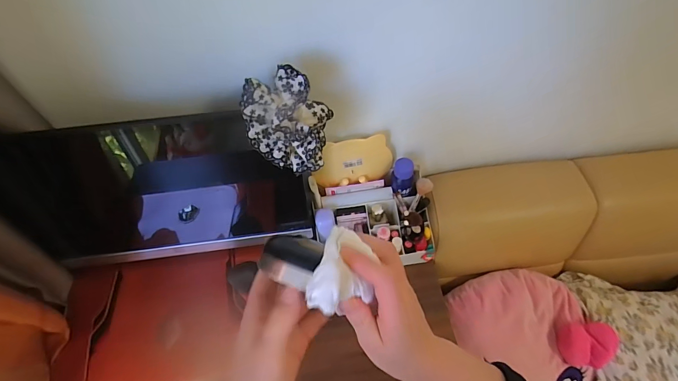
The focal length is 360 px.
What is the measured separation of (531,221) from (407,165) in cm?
36.7

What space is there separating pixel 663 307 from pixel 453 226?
45.3 cm

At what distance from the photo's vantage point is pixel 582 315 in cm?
74.4

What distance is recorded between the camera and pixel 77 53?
1.714 feet

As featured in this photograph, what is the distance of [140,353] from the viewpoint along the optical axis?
2.134 feet

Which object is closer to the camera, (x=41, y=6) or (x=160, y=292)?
(x=41, y=6)

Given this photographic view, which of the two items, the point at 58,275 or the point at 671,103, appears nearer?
the point at 58,275

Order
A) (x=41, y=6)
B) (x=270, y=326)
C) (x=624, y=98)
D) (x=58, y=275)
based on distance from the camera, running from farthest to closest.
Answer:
(x=624, y=98)
(x=58, y=275)
(x=41, y=6)
(x=270, y=326)

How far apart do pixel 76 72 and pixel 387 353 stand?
22.50 inches

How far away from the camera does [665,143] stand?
0.923 metres

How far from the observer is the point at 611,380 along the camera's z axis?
70.1 centimetres

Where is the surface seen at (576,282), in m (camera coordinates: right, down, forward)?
(0.542, 0.210, 0.827)

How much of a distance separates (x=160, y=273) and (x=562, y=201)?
2.711 feet

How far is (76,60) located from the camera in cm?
52.4

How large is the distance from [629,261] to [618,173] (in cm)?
26.0

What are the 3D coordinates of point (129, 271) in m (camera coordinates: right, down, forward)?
(-0.398, 0.154, 0.690)

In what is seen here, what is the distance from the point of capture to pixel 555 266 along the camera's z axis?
830mm

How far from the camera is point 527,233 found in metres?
0.842

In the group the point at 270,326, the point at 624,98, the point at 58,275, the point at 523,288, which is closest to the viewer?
the point at 270,326

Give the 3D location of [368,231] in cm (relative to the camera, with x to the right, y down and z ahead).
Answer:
(5.8, 8.0, 71.6)

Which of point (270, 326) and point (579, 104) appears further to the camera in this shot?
point (579, 104)

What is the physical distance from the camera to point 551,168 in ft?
2.541

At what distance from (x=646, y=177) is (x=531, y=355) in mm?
661
